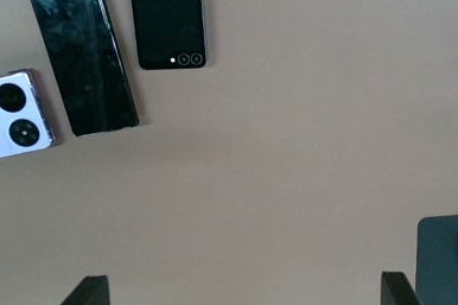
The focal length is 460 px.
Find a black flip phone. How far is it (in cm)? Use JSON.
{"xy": [71, 13], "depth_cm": 46.7}
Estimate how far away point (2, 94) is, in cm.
48.0
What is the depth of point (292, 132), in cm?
52.0
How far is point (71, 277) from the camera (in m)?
0.559
